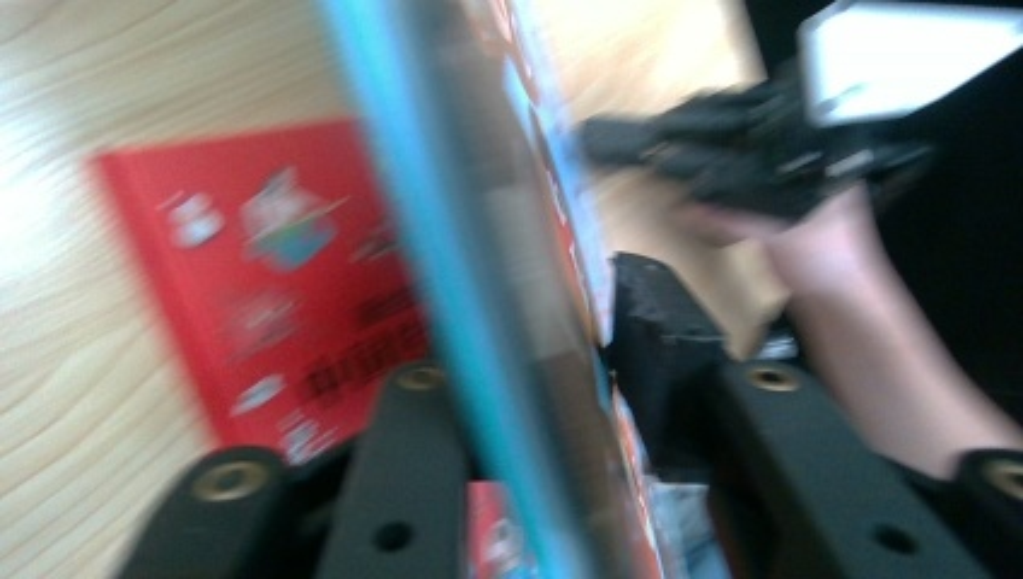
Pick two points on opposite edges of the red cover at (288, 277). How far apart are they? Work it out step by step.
Physical size ≈ 8.1 cm
Edges: (166, 320), (392, 241)
Size in pixels = √((392 - 166)² + (320 - 241)²) = 239 px
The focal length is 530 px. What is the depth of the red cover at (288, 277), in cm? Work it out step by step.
Distance from the camera = focal length · physical size / size in pixels = 530 · 8.1 / 239 = 18.0 cm
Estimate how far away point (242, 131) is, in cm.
18.7
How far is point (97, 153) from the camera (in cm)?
16.0
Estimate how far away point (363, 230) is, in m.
0.203
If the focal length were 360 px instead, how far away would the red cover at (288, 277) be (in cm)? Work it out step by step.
Distance from the camera = focal length · physical size / size in pixels = 360 · 8.1 / 239 = 12.2 cm
